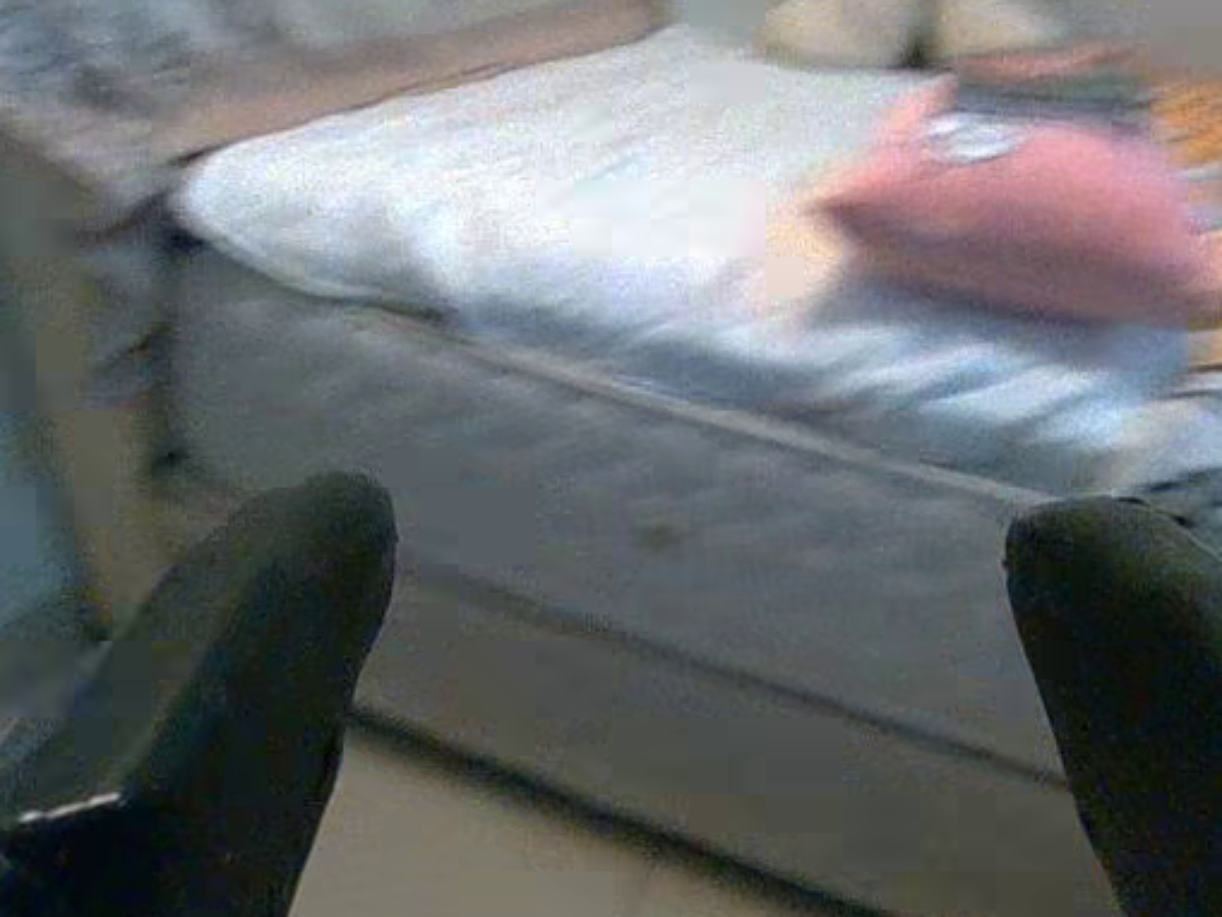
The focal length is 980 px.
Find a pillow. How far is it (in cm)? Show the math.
Location: (1057, 219)
Opposite edges: (860, 167), (1221, 258)
Apparent size = sqrt((1221 - 860)^2 + (258 - 167)^2) = 372 px
Real size ≈ 23.9 cm
Distance from the camera = focal length * real size / apparent size = 980 * 23.9 / 372 = 63.0 cm
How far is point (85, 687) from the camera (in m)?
0.064
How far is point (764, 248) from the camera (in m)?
0.798
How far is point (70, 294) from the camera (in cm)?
88.7
